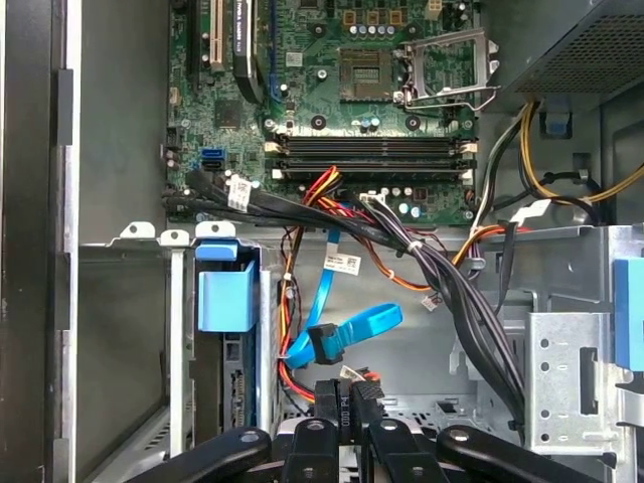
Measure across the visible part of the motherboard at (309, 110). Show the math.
Physical size: about 24.3 cm
Opposite edges: (169, 109), (475, 113)
Size in pixels = sqrt((475 - 169)^2 + (113 - 109)^2) = 306 px
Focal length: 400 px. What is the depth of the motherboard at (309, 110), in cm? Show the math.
Distance = focal length * physical size / size in pixels = 400 * 24.3 / 306 = 31.8 cm
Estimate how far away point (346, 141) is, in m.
0.31
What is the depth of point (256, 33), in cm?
24.6
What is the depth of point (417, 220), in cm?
31.4
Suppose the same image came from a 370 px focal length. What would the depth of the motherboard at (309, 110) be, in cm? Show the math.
Distance = focal length * physical size / size in pixels = 370 * 24.3 / 306 = 29.4 cm
